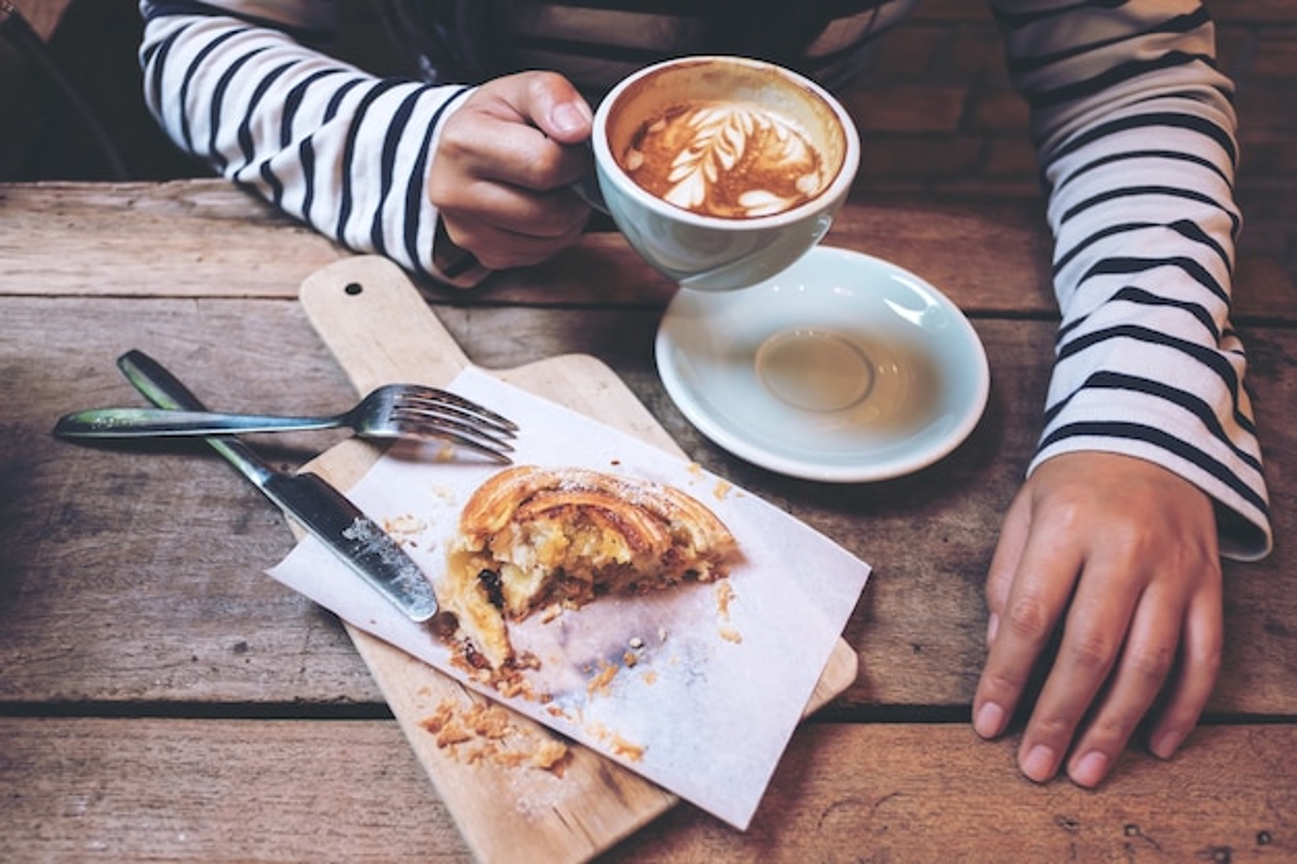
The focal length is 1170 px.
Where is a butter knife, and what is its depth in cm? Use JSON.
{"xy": [301, 500], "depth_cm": 48.0}
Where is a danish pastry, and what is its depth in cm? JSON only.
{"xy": [570, 548], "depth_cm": 46.5}
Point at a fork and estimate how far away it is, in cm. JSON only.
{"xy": [361, 421], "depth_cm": 51.0}
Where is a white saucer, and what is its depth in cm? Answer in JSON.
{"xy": [827, 367], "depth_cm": 55.5}
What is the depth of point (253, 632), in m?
0.45
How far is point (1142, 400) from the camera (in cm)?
49.5
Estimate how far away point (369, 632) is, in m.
0.45
